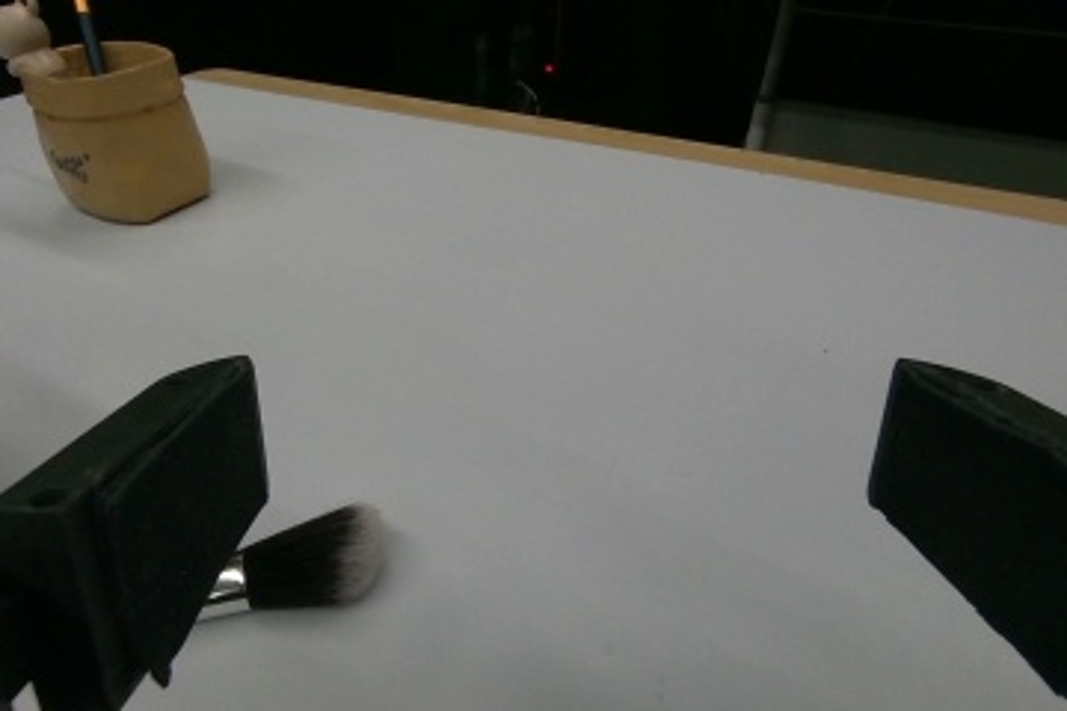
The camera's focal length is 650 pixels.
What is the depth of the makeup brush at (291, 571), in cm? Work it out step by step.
Actual span ≈ 2.0 cm
Edge pixels: (276, 533), (305, 605)
Span in the image = √((305 - 276)² + (605 - 533)²) = 78 px
Depth = focal length · actual span / span in the image = 650 · 2.0 / 78 = 16.7 cm
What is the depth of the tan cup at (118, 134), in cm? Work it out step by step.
Actual span ≈ 7.3 cm
Edge pixels: (98, 76), (149, 222)
Span in the image = √((149 - 98)² + (222 - 76)²) = 155 px
Depth = focal length · actual span / span in the image = 650 · 7.3 / 155 = 30.6 cm
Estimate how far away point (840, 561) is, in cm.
17.5
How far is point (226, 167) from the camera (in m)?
0.413
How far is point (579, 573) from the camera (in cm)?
17.3
